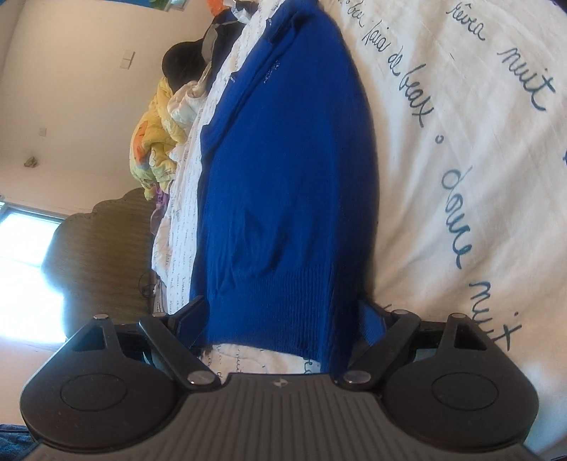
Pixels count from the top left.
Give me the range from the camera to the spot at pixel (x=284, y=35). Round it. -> 0.29 m
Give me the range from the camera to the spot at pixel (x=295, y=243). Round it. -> 0.22 m
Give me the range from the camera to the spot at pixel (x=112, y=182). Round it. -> 2.23 m
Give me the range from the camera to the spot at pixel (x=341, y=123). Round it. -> 0.18 m
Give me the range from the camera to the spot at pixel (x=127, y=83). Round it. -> 1.73 m
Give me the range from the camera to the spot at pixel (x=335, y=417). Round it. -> 0.04 m
